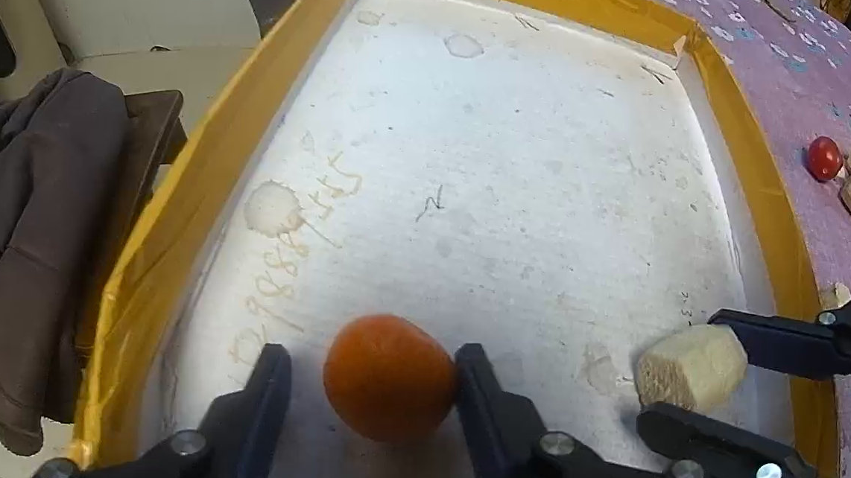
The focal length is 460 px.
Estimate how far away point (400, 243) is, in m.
0.16
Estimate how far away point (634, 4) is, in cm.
23.0
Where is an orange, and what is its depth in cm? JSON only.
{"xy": [389, 377], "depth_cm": 10.2}
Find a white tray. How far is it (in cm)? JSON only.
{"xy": [527, 171], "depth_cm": 18.4}
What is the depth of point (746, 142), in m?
0.17
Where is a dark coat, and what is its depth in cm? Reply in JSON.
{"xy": [5, 231], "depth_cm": 40.8}
